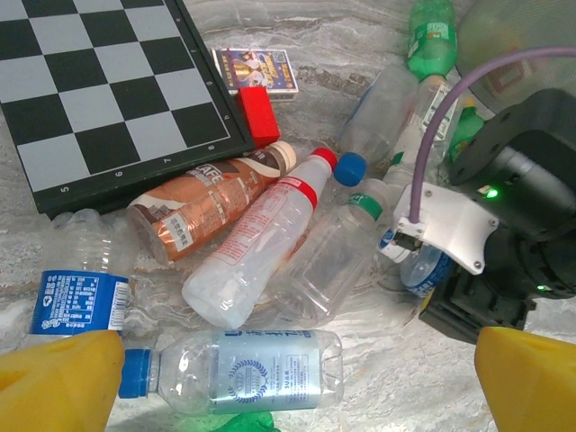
From the wrist camera, does the black-and-white chessboard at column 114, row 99 show up left or right of the gripper?
left
Give me the side offset to the red block, measured from the fingertips.
left by 4.5 cm
What's the forward offset of the black-and-white chessboard from the fingertips along the tool axis?
24.5 cm
